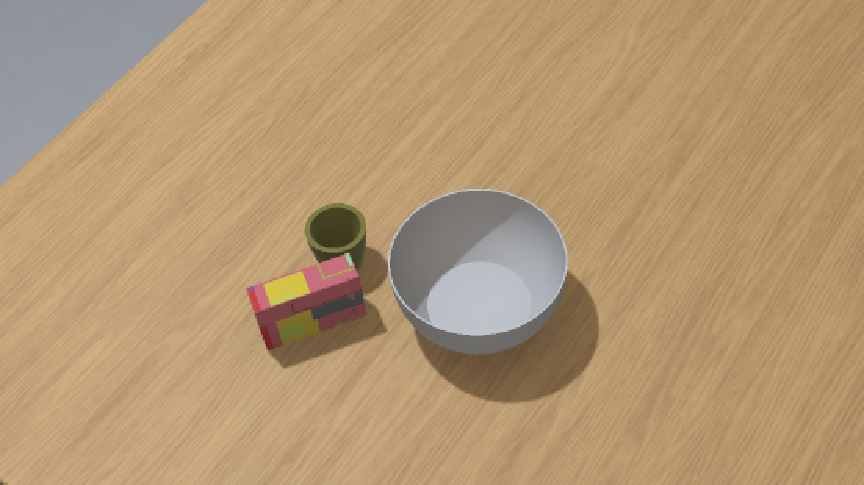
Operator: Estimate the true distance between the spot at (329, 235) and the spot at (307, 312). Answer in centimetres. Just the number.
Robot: 10
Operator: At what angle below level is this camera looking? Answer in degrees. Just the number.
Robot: 54
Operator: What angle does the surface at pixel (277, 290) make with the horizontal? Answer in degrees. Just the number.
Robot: 0
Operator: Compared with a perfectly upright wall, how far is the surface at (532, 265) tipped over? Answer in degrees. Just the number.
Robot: 36
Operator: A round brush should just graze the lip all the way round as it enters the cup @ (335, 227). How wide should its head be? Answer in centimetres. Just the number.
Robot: 5
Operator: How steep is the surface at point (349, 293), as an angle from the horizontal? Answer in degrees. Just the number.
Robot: 90
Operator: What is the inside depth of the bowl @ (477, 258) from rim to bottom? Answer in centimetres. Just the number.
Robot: 7
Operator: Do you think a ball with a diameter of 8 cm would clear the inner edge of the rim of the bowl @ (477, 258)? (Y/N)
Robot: Y
